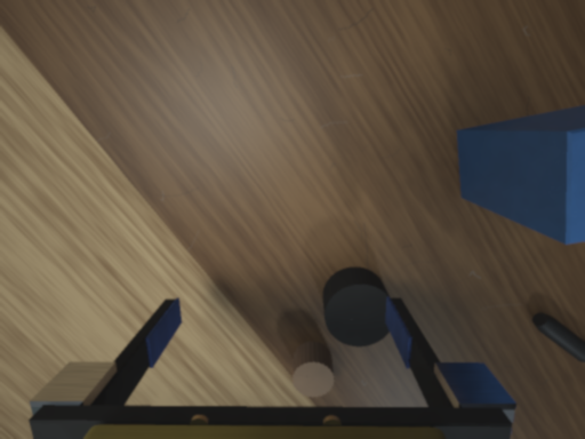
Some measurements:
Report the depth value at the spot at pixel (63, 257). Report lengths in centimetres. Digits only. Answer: 19.7
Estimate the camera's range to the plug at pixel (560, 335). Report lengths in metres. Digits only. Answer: 0.183
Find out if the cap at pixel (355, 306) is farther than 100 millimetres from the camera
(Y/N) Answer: Y
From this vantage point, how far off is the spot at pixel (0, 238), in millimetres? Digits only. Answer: 195
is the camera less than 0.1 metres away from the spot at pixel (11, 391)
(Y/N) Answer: N
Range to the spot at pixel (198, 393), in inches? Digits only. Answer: 8.6
